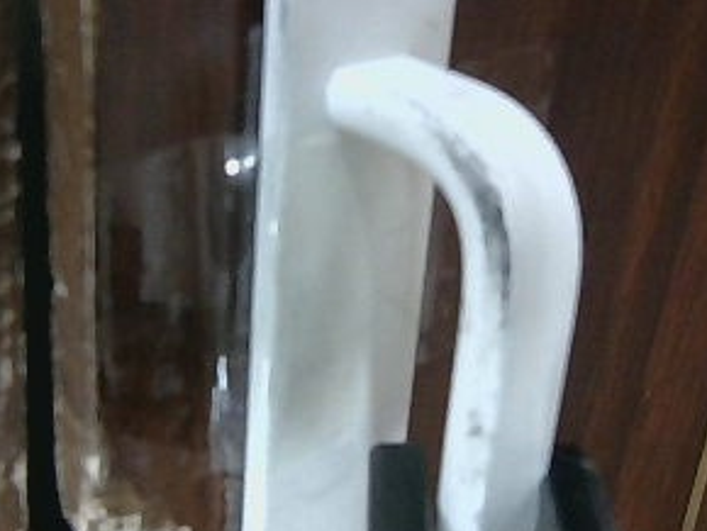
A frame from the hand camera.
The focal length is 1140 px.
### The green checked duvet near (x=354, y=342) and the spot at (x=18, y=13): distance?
This image doesn't seem to have a green checked duvet in it.

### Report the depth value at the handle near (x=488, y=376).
The depth is 12.9 cm.

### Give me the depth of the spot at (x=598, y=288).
Close to 21.9 cm.

